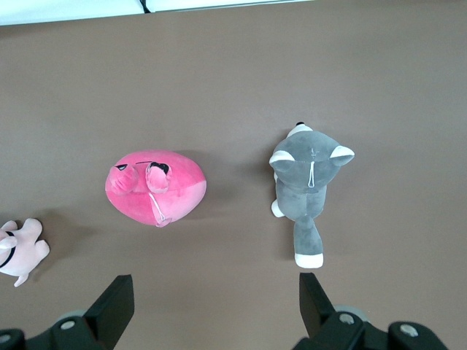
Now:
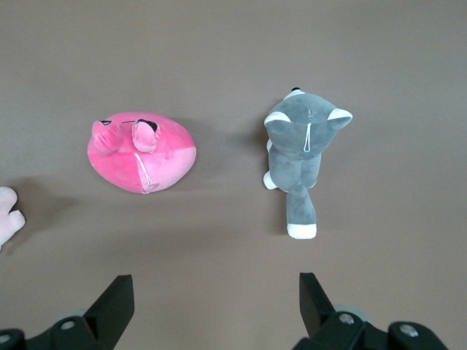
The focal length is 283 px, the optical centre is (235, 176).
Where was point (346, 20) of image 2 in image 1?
[349, 51]
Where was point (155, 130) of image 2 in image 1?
[166, 172]
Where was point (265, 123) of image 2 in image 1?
[270, 163]
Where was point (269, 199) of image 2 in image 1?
[277, 226]
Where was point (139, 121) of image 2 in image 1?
[151, 165]
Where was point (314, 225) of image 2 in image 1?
[320, 255]
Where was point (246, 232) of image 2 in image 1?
[256, 258]
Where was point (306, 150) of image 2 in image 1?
[311, 186]
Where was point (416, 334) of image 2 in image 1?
on the gripper
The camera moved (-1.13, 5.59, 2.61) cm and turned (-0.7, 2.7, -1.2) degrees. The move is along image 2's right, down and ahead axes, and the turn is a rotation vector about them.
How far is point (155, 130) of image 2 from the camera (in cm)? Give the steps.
Match in image 1: (166, 172)
Lens distortion: small
With the camera's turn undone = (166, 172) rotated by (0.7, -2.7, 1.2) degrees = (152, 167)
Disparity in y = 167 - 130 = 37 px
Pixels from centre = 167 - 176 = -9 px
Depth = (focal length * move down - pixels from centre * move ahead) / disparity = (283 * 5.59 - (-9) * 2.61) / 37 = (1581.97 - (-23.49)) / 37 = 1605.46 / 37 = 43.4 cm
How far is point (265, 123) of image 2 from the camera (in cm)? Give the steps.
Match in image 1: (270, 163)
Lens distortion: small
With the camera's turn undone = (270, 163) rotated by (0.7, -2.7, 1.2) degrees = (257, 160)
Disparity in y = 160 - 123 = 37 px
Pixels from centre = 160 - 176 = -16 px
Depth = (focal length * move down - pixels from centre * move ahead) / disparity = (283 * 5.59 - (-16) * 2.61) / 37 = (1581.97 - (-41.76)) / 37 = 1623.73 / 37 = 43.9 cm
